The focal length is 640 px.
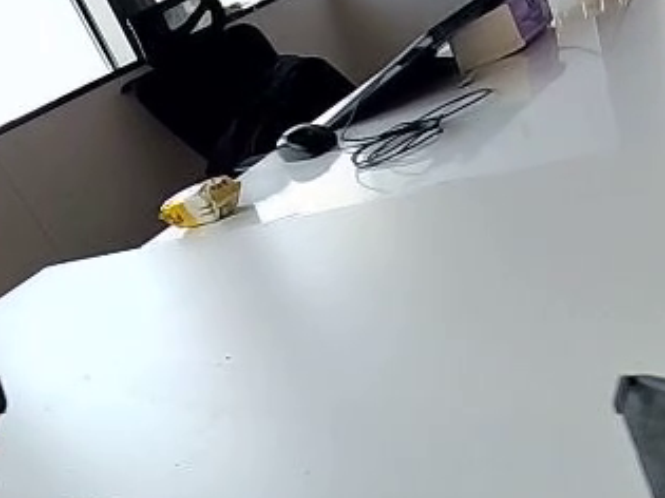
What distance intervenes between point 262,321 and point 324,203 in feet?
0.751

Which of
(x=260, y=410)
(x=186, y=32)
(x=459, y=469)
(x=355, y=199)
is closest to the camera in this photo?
(x=459, y=469)

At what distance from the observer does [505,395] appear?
275 millimetres

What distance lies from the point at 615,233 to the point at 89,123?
164.6 cm

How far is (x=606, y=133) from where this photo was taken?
0.507 metres

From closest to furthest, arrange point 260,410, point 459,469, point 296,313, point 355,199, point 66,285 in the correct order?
point 459,469 < point 260,410 < point 296,313 < point 355,199 < point 66,285

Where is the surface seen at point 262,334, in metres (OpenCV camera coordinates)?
(-0.048, 0.059, 0.436)

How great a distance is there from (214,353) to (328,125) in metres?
0.564

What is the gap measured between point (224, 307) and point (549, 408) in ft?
1.021

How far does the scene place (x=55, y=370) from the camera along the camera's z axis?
0.539 metres

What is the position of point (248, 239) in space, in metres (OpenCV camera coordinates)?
(-0.086, -0.008, 0.657)

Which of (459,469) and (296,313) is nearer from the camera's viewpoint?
(459,469)

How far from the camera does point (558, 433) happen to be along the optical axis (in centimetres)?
24.1

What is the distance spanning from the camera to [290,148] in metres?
0.894

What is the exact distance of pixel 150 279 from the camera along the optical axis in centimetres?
66.9

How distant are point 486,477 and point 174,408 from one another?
223 mm

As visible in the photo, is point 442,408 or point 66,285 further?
point 66,285

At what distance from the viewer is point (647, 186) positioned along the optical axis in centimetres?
40.1

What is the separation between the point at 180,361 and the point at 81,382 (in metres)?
0.099

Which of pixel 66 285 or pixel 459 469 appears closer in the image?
pixel 459 469

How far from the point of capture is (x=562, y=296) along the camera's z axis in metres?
0.328

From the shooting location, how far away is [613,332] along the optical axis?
0.937ft

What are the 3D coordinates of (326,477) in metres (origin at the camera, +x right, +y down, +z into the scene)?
(-0.003, 0.101, 0.271)
